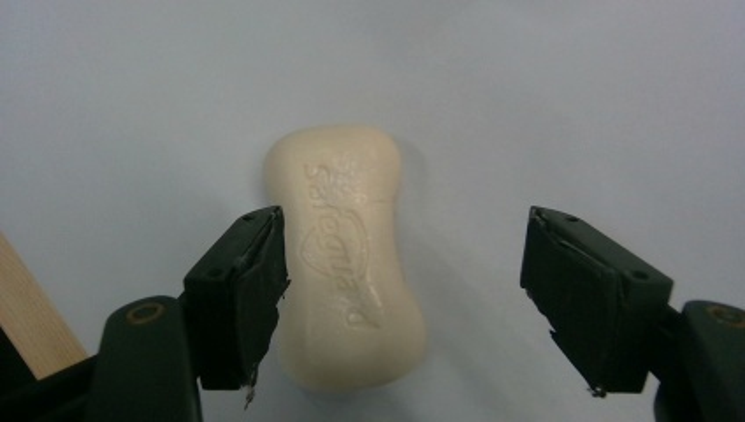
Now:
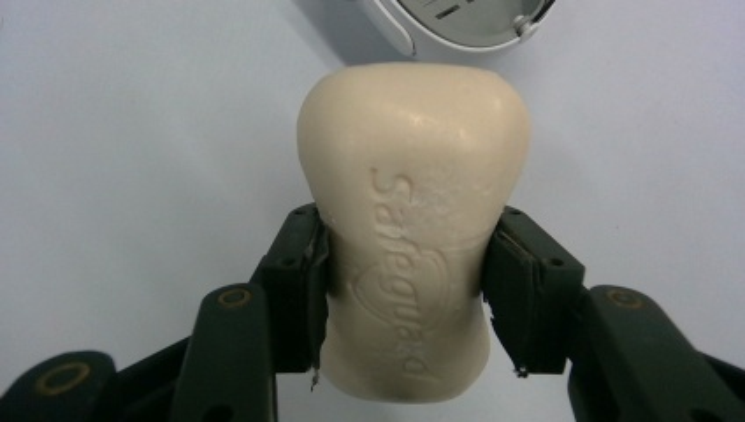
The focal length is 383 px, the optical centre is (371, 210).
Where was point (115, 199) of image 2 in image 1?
[172, 80]
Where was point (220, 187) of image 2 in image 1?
[288, 62]
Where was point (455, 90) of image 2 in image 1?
moved
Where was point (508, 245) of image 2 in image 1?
on the gripper
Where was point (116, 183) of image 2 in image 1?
[174, 64]
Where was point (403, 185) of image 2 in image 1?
moved
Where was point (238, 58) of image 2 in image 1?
out of view
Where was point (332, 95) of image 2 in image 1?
moved
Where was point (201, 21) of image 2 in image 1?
out of view
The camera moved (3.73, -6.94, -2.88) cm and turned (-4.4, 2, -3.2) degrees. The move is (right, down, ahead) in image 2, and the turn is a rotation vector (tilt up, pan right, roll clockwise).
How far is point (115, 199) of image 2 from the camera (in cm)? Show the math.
Match in image 1: (172, 80)
Lens distortion: small
Corrected for the turn = (172, 80) rotated by (4.4, -2, 3.2) degrees = (157, 31)
Parallax in y = 31 - 199 = -168 px
Pixels from centre = 31 - 210 = -179 px
Depth = (focal length * move down - pixels from centre * move ahead) / parallax = (383 * (-6.94) - (-179) * (-2.88)) / (-168) = (-2658.02 - 515.52) / (-168) = -3173.54 / (-168) = 18.9 cm
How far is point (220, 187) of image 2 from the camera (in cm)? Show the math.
Match in image 1: (288, 62)
Lens distortion: small
Corrected for the turn = (288, 62) rotated by (4.4, -2, 3.2) degrees = (280, 21)
Parallax in y = 21 - 187 = -166 px
Pixels from centre = 21 - 210 = -189 px
Depth = (focal length * move down - pixels from centre * move ahead) / parallax = (383 * (-6.94) - (-189) * (-2.88)) / (-166) = (-2658.02 - 544.32) / (-166) = -3202.34 / (-166) = 19.3 cm
